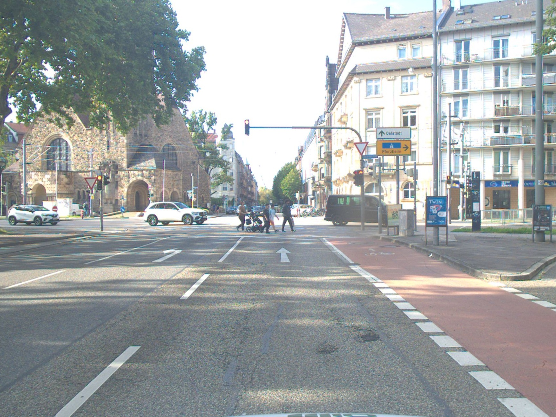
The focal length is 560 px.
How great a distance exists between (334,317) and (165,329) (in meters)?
2.22

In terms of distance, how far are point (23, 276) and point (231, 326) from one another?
7.47 metres

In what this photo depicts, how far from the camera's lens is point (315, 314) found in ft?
25.4

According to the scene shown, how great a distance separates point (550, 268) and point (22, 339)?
36.7ft

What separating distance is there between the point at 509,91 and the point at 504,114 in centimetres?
285

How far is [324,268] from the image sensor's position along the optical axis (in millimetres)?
13225

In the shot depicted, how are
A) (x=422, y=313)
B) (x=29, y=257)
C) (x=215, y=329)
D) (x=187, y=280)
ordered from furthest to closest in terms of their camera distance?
(x=29, y=257) > (x=187, y=280) > (x=422, y=313) > (x=215, y=329)

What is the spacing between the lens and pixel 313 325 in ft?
23.0

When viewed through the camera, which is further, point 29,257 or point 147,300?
point 29,257

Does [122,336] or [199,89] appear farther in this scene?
[199,89]

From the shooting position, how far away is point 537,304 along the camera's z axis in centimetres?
832

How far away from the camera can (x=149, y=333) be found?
658 centimetres

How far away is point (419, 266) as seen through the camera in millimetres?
13483

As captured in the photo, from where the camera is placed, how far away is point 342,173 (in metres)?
65.9

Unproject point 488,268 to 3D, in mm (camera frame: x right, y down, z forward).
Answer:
(4478, 1216, 11788)

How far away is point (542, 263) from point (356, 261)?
4.64m

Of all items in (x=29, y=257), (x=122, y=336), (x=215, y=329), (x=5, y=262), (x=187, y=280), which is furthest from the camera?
(x=29, y=257)

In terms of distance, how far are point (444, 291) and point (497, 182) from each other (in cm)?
5095

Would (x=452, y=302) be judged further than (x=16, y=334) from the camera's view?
Yes

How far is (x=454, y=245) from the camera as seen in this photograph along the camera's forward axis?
17.0 metres

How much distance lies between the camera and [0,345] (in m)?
6.20

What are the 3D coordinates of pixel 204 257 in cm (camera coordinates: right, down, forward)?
(-204, 130, 1566)

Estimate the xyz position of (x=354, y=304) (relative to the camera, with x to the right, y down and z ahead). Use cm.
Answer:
(116, 138, 841)
